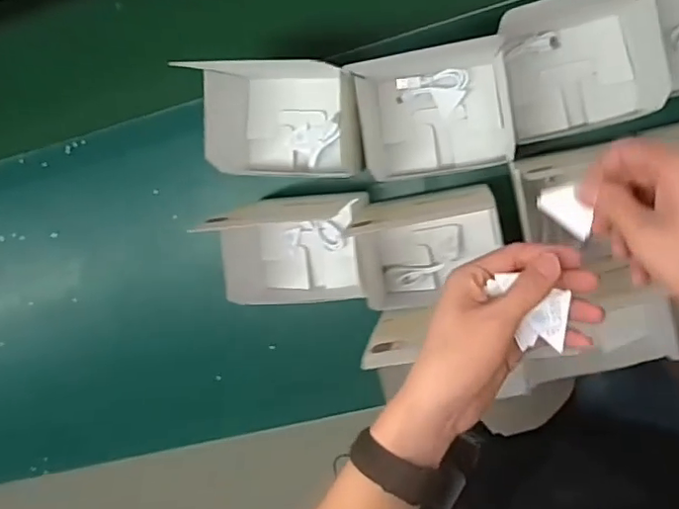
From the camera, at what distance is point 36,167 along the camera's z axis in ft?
2.61

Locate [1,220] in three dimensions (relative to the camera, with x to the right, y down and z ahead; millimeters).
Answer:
(-459, -49, 825)

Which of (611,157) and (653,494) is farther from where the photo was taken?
(653,494)

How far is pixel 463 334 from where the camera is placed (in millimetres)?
383

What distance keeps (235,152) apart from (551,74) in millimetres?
372

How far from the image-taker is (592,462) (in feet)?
1.82

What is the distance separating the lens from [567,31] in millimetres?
609

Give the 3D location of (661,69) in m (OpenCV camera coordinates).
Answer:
(0.346, -0.198, 0.580)

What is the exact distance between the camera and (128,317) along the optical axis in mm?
931

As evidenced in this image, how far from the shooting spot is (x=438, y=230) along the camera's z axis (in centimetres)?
68.3

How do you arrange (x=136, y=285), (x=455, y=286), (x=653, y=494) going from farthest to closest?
(x=136, y=285)
(x=653, y=494)
(x=455, y=286)

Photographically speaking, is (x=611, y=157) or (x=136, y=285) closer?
(x=611, y=157)

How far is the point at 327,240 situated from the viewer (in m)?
0.70

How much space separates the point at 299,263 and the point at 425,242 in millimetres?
158

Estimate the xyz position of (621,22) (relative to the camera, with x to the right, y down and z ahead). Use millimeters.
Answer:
(311, -256, 595)

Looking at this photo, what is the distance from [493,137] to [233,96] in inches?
12.17

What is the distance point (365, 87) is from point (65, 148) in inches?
16.17

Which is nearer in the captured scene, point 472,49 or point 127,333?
point 472,49

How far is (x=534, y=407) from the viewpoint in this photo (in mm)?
923

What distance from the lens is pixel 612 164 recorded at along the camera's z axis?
0.37 metres

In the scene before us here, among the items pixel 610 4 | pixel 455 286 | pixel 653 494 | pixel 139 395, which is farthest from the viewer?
pixel 139 395

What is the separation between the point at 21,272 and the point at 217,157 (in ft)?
1.43

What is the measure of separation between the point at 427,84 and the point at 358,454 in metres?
0.42
